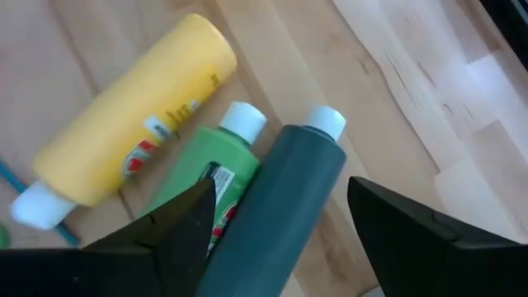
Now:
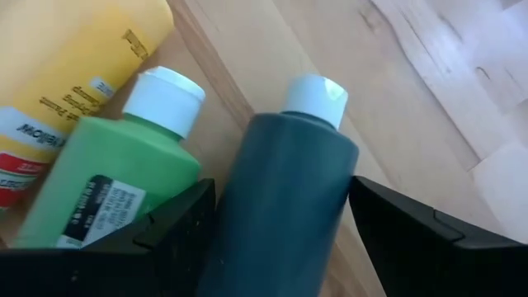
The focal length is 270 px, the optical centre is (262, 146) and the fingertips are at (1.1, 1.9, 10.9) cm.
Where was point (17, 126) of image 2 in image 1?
[153, 126]
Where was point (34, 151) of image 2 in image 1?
[157, 140]
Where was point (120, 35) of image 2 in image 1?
[209, 76]
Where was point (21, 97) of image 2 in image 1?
[158, 110]
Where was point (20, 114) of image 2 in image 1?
[156, 119]
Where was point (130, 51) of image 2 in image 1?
[212, 85]
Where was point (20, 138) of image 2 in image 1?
[153, 132]
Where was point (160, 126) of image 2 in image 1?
[237, 135]
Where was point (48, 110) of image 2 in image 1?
[168, 117]
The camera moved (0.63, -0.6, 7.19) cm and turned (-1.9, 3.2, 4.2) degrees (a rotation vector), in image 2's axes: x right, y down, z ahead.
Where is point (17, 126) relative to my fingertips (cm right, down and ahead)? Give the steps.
Same point in image 1: (153, 126)
Lens distortion: small
With the camera's turn undone = (153, 126) rotated by (1.9, -3.2, -4.2) degrees = (133, 125)
Disparity in x = 133 - 17 = 116 px
Pixels from centre = 133 - 262 = -129 px
Depth = (focal length * move right - pixels from centre * move ahead) / disparity = (270 * 0.63 - (-129) * 7.19) / 116 = (170.1 - (-927.51)) / 116 = 1097.61 / 116 = 9.5 cm
Right of the camera = (x - centre x) * depth / focal length = (17 - 262) * 9.5 / 270 = -8.6 cm
Down from the camera = (y - centre y) * depth / focal length = (126 - 146) * 9.5 / 270 = -0.7 cm
From the fingertips = (right, down, depth) - fingertips = (-8.6, -0.7, 9.5) - (1.1, 1.9, 10.9) = (-9.7, -2.6, -1.4) cm
Between the fingers? no
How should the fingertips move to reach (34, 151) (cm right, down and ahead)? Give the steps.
Same point in image 1: (157, 140)
Lens distortion: small
With the camera's turn undone = (157, 140) rotated by (1.9, -3.2, -4.2) degrees = (139, 139)
Disparity in x = 139 - 34 = 105 px
Pixels from centre = 139 - 262 = -123 px
Depth = (focal length * move right - pixels from centre * move ahead) / disparity = (270 * 0.63 - (-123) * 7.19) / 105 = (170.1 - (-884.37)) / 105 = 1054.47 / 105 = 10.0 cm
Right of the camera ≈ -8.6 cm
Down from the camera ≈ 0.2 cm
From the fingertips = (right, down, depth) - fingertips = (-8.6, 0.2, 10.0) - (1.1, 1.9, 10.9) = (-9.7, -1.7, -0.9) cm
Between the fingers? no
